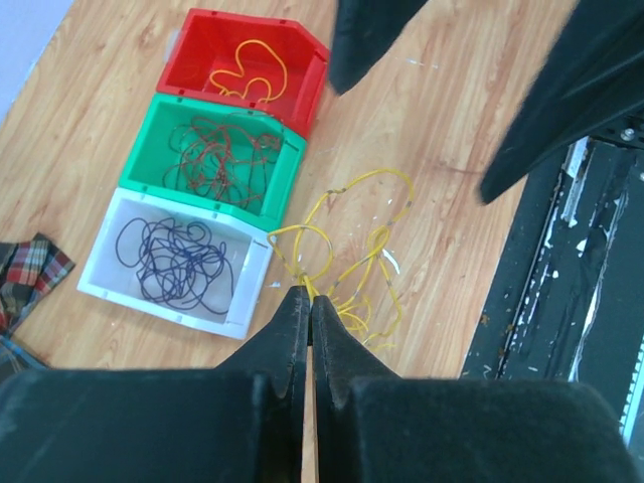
What depth does the camera see the surface at (x=353, y=230) at (m)? Tell me briefly. Its depth is about 0.515 meters.
From the viewpoint of this shot, is the surface at (x=28, y=156) under 0.3 meters away? Answer yes or no. no
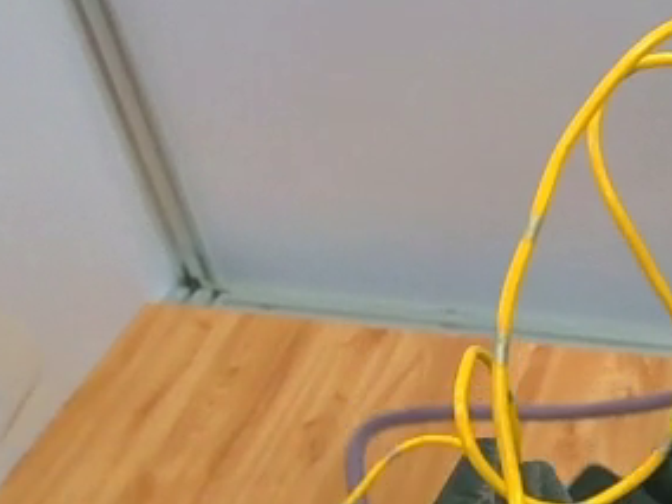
What depth does the camera see the surface at (x=486, y=119) at (m)? Tell me briefly. Its depth is about 0.957 meters.
From the viewpoint of this shot, is the surface at (x=512, y=216) under 1.7 meters away? Answer yes or no. yes
